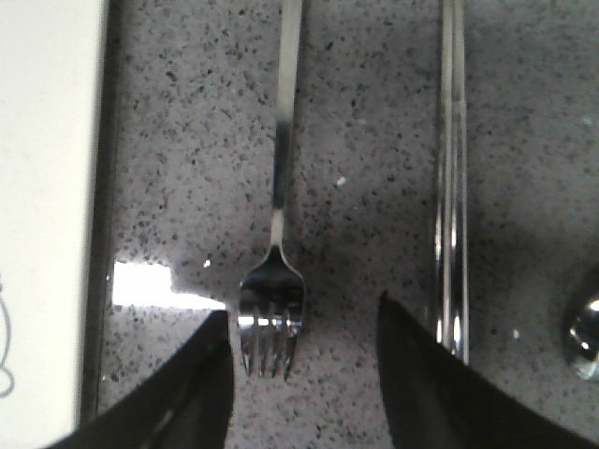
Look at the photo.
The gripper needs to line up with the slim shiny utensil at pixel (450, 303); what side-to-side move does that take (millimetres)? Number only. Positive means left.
-58

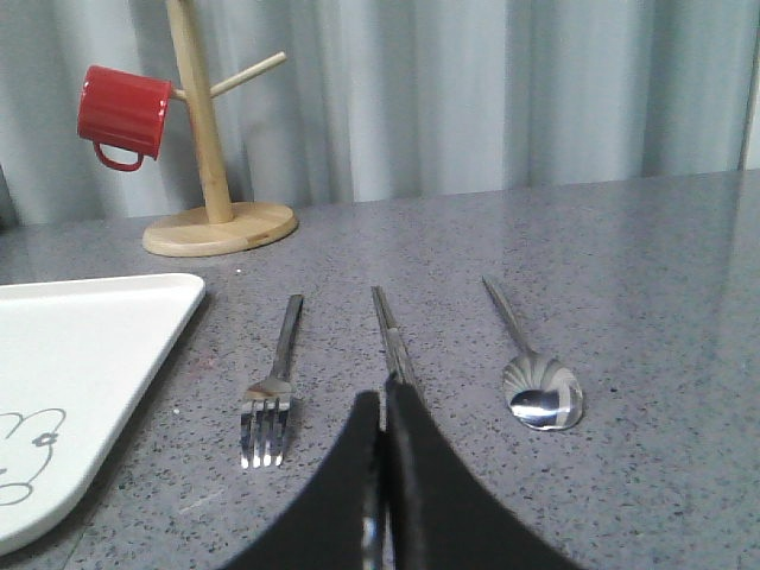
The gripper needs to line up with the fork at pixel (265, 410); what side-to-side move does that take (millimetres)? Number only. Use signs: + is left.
+58

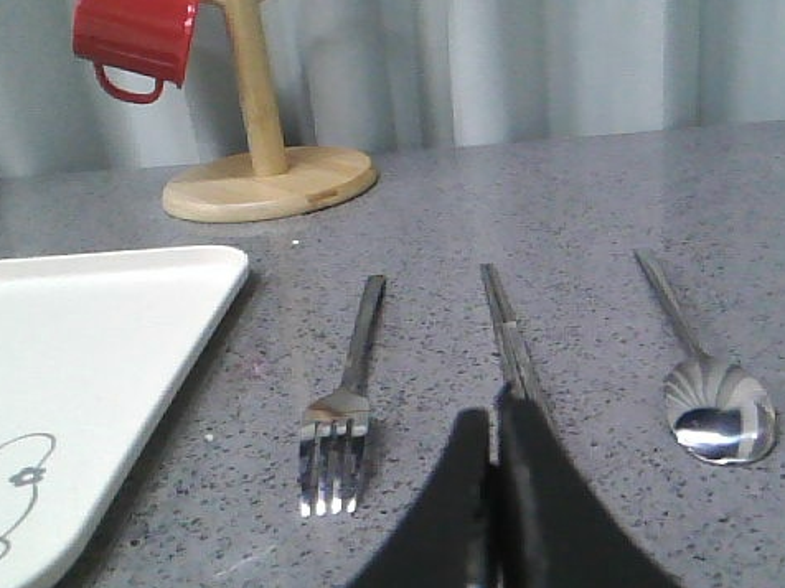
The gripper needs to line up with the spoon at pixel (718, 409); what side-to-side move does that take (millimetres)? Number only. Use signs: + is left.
-80

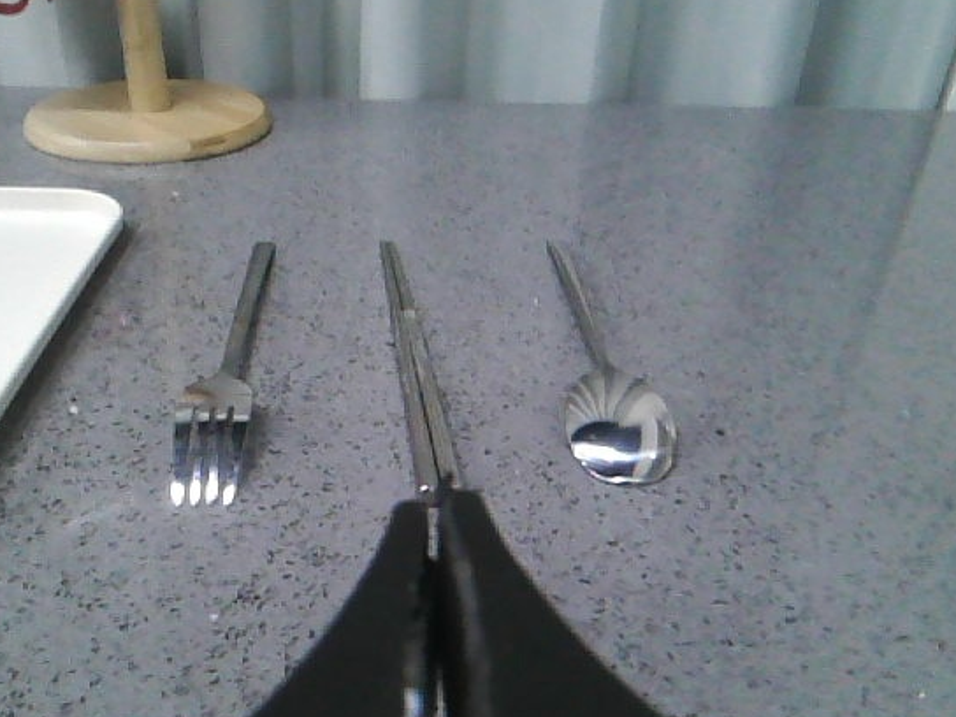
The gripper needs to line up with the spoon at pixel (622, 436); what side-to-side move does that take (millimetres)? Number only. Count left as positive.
-64

